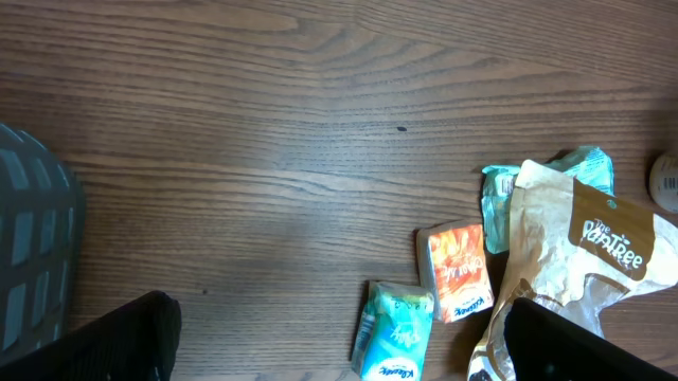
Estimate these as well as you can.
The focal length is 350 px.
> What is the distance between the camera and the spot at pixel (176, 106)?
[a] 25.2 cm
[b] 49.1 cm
a
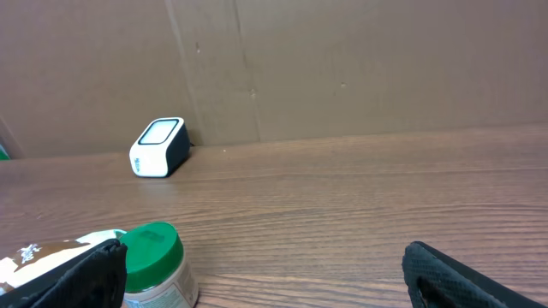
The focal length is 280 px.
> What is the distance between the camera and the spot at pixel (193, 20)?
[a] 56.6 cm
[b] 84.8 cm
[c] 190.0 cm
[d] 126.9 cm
a
